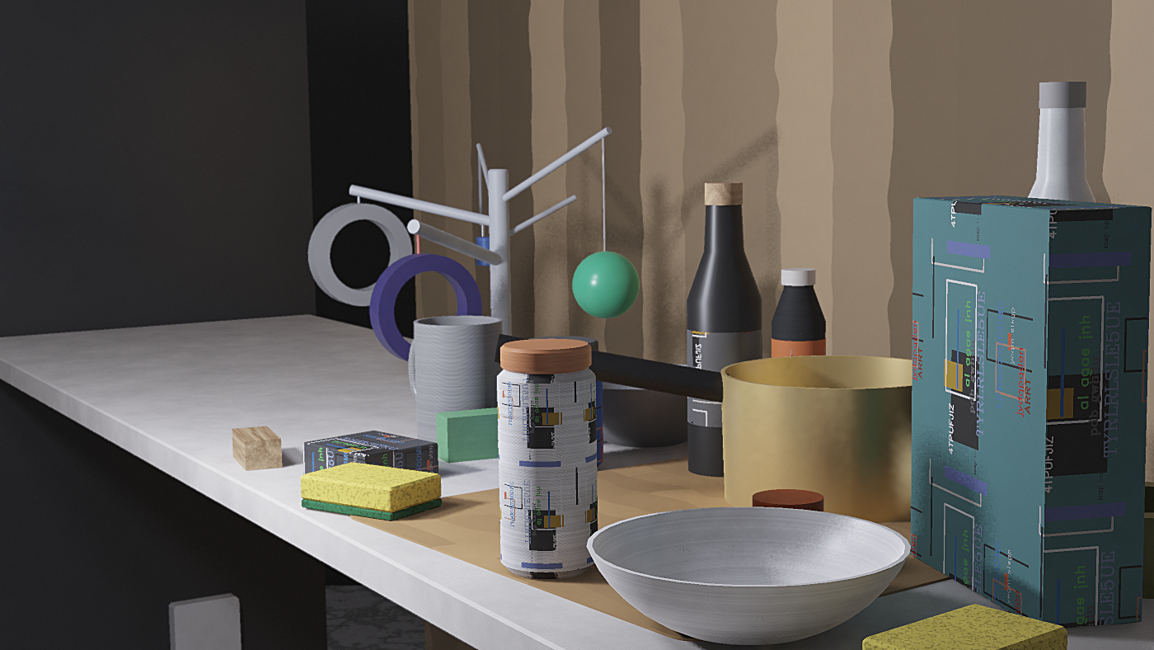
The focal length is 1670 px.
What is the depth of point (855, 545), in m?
0.97
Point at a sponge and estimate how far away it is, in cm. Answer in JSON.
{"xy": [371, 491], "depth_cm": 119.7}
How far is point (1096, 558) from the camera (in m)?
0.91
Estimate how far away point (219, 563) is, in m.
2.53
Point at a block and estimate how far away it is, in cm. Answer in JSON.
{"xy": [256, 448], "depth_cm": 138.6}
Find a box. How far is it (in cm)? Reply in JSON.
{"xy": [1032, 402], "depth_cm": 91.0}
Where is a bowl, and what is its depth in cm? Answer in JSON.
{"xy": [748, 560], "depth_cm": 99.9}
